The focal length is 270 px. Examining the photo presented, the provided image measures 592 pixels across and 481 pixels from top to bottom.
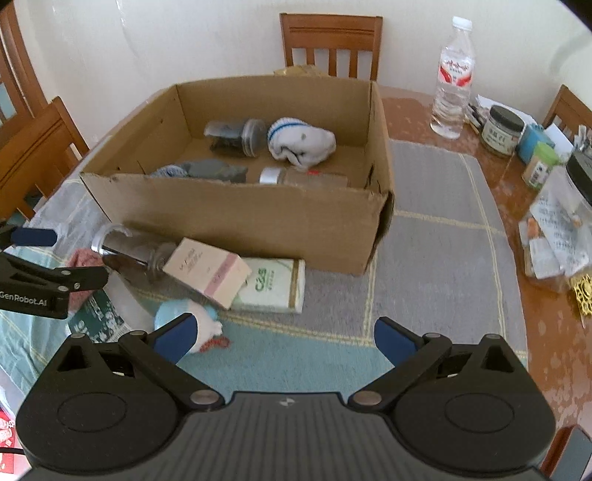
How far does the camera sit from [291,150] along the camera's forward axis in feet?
1.045

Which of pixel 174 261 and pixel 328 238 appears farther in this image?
pixel 174 261

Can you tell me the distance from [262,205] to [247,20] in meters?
1.109

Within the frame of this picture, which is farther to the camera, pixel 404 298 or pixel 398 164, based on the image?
pixel 398 164

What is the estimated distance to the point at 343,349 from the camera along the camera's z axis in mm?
213

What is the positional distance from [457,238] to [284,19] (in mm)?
1008

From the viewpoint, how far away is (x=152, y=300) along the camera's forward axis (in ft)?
0.816

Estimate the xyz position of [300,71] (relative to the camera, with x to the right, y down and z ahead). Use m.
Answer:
(0.025, -0.330, 0.418)

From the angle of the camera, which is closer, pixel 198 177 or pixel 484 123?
pixel 198 177

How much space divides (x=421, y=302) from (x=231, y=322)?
17.3 cm

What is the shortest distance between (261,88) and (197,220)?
0.218 m

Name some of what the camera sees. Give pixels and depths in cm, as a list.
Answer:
- cardboard box (241, 218): 20.9 cm
- beige carton (207, 272): 21.7 cm

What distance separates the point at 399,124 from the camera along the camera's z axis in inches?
16.33

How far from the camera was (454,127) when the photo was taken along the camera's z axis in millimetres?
371

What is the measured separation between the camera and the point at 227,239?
240 mm

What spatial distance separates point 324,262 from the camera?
242mm

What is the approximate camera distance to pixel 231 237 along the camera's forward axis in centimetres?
23.5

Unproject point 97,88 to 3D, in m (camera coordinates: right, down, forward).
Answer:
(-1.126, -0.982, 1.123)
